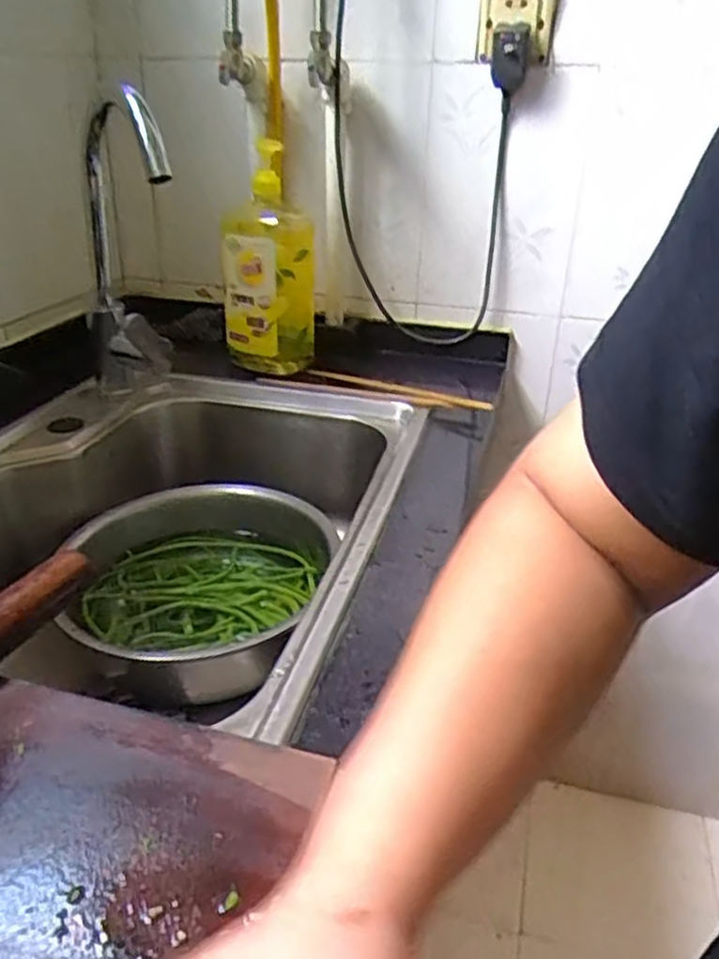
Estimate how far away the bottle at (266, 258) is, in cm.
93.6
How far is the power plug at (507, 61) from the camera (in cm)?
86.2
